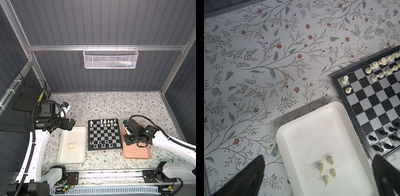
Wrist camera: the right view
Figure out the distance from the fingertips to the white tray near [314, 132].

21.9 centimetres

